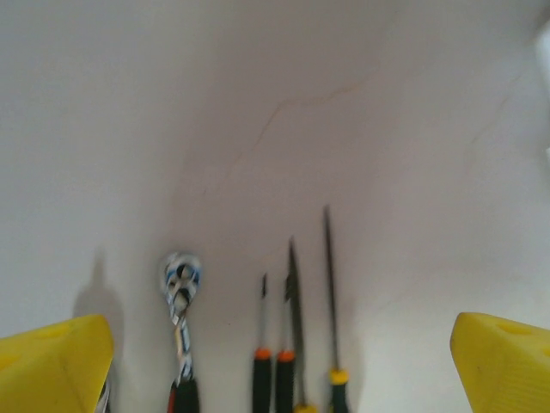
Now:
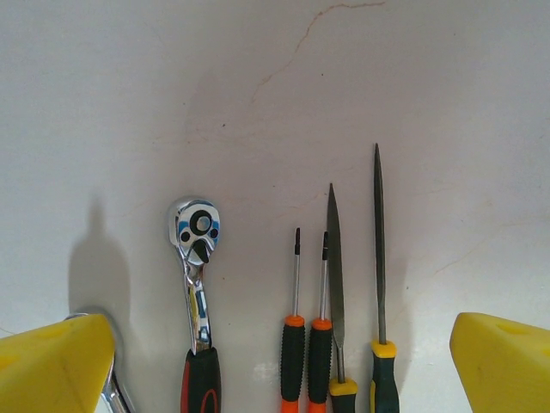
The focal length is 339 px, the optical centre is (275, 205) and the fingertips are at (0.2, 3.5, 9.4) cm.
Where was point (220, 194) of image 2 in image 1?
[201, 248]
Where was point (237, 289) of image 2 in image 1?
[215, 328]
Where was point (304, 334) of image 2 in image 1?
[271, 366]
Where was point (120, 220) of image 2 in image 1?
[118, 271]
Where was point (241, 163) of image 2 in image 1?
[219, 223]
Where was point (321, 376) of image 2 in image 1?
[287, 401]
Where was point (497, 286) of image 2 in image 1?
[430, 320]
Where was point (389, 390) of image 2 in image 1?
[345, 411]
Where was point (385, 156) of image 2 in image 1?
[334, 214]
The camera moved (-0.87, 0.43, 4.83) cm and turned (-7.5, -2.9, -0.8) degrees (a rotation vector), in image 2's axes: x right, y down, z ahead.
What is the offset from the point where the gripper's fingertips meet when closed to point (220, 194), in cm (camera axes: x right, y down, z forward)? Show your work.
In image 1: (201, 248)
Lens distortion: small
Without the rotation = (201, 248) rotated by (7.5, 2.9, 0.8) degrees = (219, 202)
Disparity in y = 202 − 194 = 8 px, too small to triangulate
Depth by eye ≈ 19.0 cm
Right of the camera = (x − centre x) × depth ÷ focal length = (220 − 275) × 19.0 ÷ 339 = -3.1 cm
Down from the camera = (y − centre y) × depth ÷ focal length = (194 − 205) × 19.0 ÷ 339 = -0.6 cm
From the fingertips = (right, down, depth) − fingertips = (-3.1, -0.6, 19.0) − (0.2, 3.5, 9.4) = (-3.3, -4.1, 9.6) cm
Between the fingers? no
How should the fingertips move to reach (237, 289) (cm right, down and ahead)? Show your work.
In image 1: (215, 328)
Lens distortion: small
Without the rotation = (215, 328) rotated by (7.5, 2.9, 0.8) degrees = (233, 278)
Disparity in y = 278 − 289 = -11 px
Pixels from centre = 278 − 205 = 73 px
Depth = (focal length × move down − pixels from centre × move ahead) ÷ disparity = (339 × 0.43 − 73 × 4.83) ÷ (-11) = (145.77 − 352.59) ÷ (-11) = -206.82 ÷ (-11) = 18.8 cm
Right of the camera = (x − centre x) × depth ÷ focal length = (237 − 275) × 18.8 ÷ 339 = -2.1 cm
Down from the camera = (y − centre y) × depth ÷ focal length = (289 − 205) × 18.8 ÷ 339 = 4.7 cm
From the fingertips = (right, down, depth) − fingertips = (-2.1, 4.7, 18.8) − (0.2, 3.5, 9.4) = (-2.3, 1.2, 9.4) cm
Between the fingers? no
